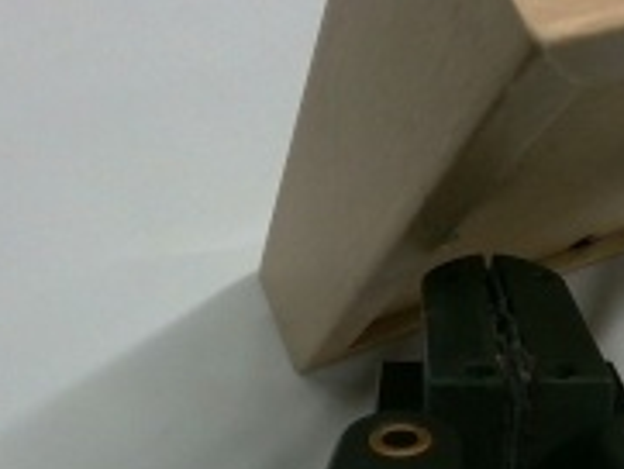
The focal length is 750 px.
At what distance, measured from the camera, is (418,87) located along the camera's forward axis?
0.07m

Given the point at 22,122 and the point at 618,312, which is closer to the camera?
the point at 618,312

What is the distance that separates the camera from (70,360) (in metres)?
0.16

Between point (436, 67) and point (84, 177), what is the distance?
0.476 ft

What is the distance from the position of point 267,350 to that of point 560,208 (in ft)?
0.25

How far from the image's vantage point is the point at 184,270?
17.9cm

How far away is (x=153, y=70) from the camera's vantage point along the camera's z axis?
0.23m

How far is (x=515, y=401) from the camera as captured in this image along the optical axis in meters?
0.07

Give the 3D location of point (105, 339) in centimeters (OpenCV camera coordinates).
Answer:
(-4.3, 2.3, 16.6)

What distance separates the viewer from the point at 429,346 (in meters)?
0.08

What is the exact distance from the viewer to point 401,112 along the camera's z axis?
0.08 metres

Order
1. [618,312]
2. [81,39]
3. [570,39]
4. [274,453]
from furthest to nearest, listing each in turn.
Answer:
[81,39] → [618,312] → [274,453] → [570,39]

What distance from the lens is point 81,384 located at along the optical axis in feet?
0.52

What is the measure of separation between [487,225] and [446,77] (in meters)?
0.03

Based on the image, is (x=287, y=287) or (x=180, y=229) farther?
(x=180, y=229)

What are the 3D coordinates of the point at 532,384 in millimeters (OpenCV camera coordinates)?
(23, 16, 75)

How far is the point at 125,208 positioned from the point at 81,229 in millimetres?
11

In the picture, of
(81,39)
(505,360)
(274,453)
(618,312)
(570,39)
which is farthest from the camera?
(81,39)

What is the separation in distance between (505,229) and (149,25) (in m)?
0.17

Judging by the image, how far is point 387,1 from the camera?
0.252ft

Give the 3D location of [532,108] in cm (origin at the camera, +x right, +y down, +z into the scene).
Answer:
(2.0, -1.1, 6.5)

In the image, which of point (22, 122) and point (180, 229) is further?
point (22, 122)
